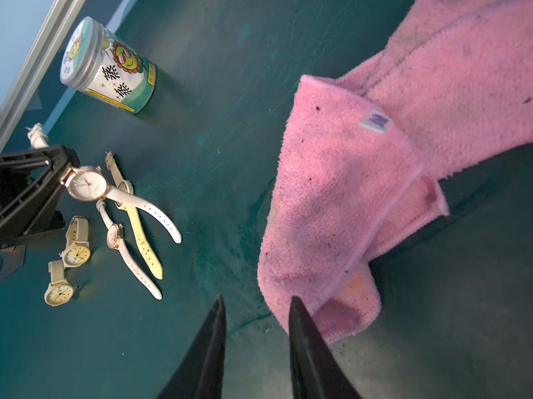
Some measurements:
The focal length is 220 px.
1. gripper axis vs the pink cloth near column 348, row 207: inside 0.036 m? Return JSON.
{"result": false}
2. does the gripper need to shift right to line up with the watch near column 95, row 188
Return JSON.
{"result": false}
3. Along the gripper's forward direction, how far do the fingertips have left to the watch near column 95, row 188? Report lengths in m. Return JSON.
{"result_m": 0.109}
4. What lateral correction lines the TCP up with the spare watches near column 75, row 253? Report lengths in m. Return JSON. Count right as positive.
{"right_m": -0.260}
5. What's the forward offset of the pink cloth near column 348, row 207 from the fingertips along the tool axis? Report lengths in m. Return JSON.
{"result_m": 0.051}
